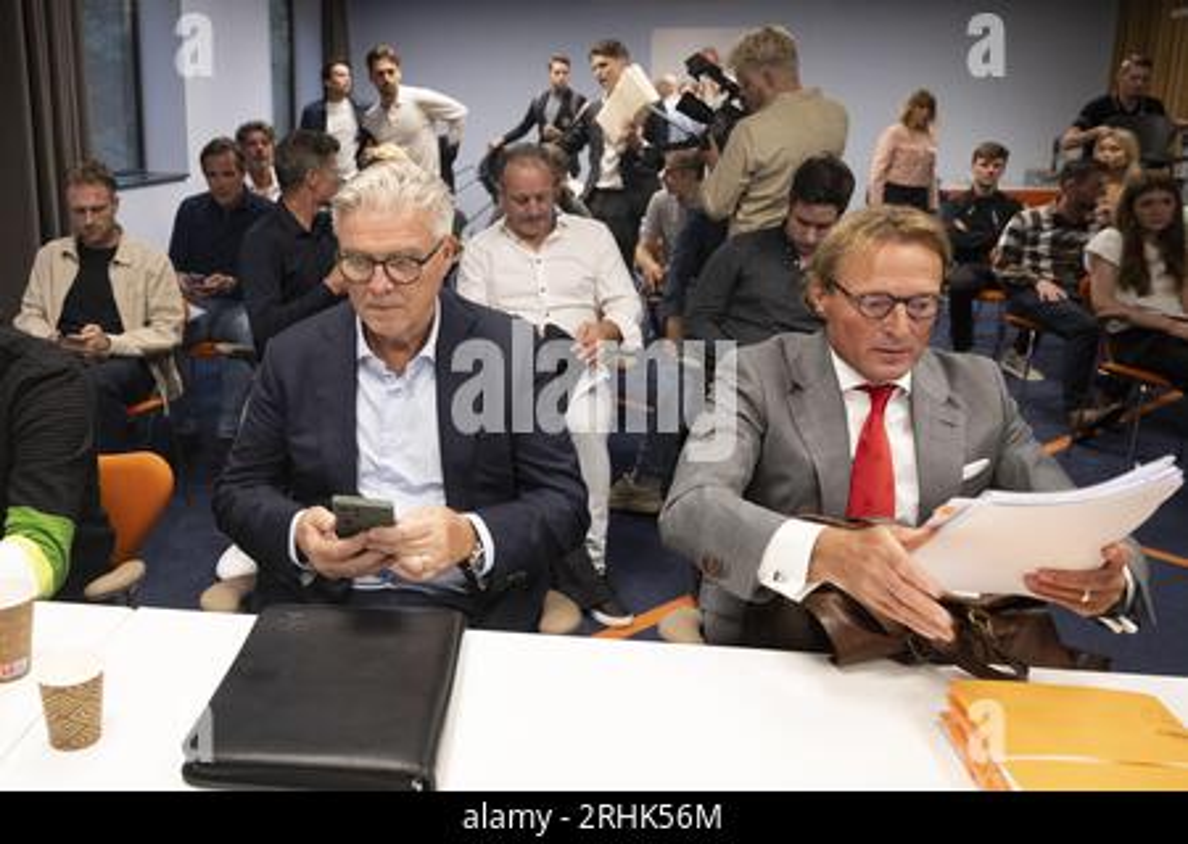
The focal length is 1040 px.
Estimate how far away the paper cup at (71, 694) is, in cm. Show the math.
Endpoints: (70, 650), (70, 751)
Real size ≈ 12.5 cm
Size in pixels = 751 - 650 = 101 px
Depth = focal length · real size / size in pixels = 1040 · 12.5 / 101 = 128.7 cm
